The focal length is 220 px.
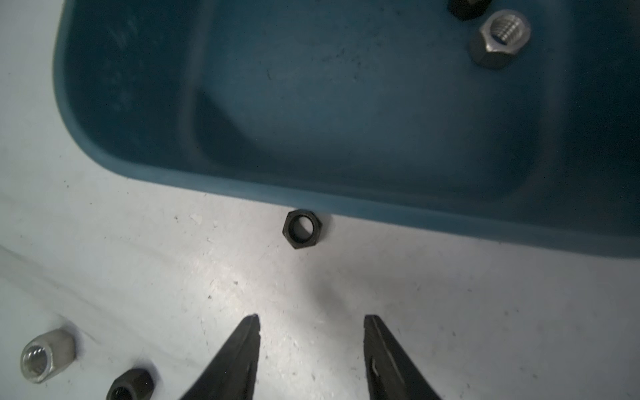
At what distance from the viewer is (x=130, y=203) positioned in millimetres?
151

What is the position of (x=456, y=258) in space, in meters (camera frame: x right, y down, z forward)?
(0.081, 0.030, 0.124)

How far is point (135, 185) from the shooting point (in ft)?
0.497

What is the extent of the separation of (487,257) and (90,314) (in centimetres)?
24.5

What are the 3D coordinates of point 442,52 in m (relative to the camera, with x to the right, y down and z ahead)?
(0.079, -0.083, 0.135)

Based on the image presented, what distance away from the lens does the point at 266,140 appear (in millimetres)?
142

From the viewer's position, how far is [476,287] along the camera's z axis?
12.2 centimetres

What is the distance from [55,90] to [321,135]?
11.5 cm

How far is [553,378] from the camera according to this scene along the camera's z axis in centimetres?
11.4

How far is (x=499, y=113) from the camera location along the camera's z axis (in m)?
0.128

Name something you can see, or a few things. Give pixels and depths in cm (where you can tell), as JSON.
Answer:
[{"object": "storage box", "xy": [242, 189]}, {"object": "black nut", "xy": [302, 228], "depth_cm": 13.5}]

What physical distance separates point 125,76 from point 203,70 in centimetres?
5.1

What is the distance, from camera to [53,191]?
158 mm

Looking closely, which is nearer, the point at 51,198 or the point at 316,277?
the point at 316,277

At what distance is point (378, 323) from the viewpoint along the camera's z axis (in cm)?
8.7

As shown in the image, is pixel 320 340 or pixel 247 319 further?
pixel 320 340

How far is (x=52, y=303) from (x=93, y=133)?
0.463 ft
